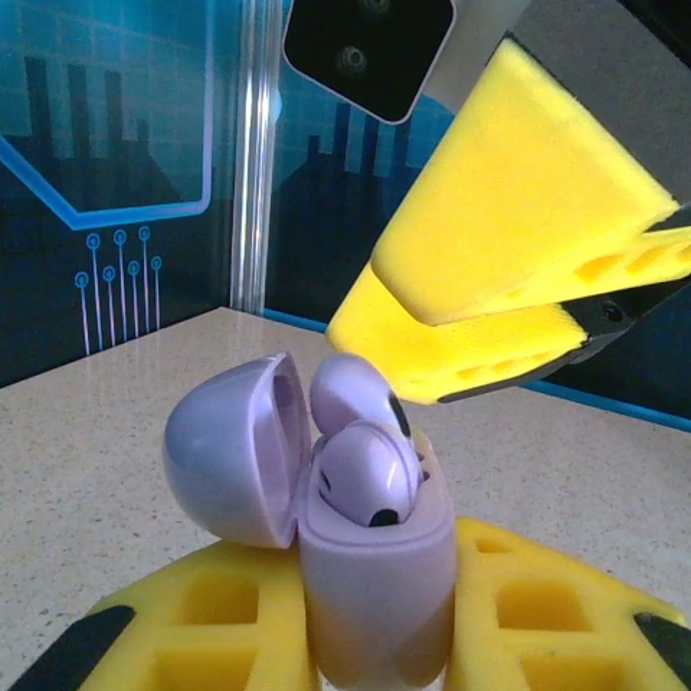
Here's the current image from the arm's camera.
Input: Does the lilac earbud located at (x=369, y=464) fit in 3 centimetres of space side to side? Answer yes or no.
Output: Yes
